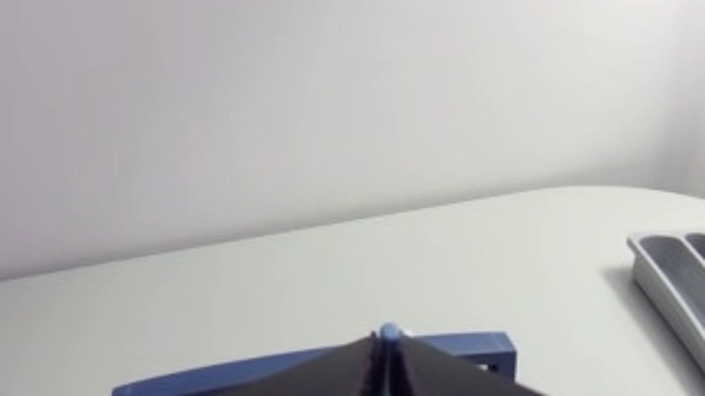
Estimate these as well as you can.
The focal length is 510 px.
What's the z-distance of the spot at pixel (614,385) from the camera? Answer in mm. The camera sees the spot at pixel (614,385) at a depth of 453mm.
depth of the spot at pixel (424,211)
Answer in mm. The spot at pixel (424,211) appears at a camera distance of 798mm.
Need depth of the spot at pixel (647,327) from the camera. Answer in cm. Along the camera's viewing axis, the spot at pixel (647,327) is 52.5cm out.
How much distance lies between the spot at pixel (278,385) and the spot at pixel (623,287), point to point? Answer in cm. The vector from the spot at pixel (278,385) to the spot at pixel (623,287) has a length of 65.2cm.
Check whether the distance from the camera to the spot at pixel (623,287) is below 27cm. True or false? False
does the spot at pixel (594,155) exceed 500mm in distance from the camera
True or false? True
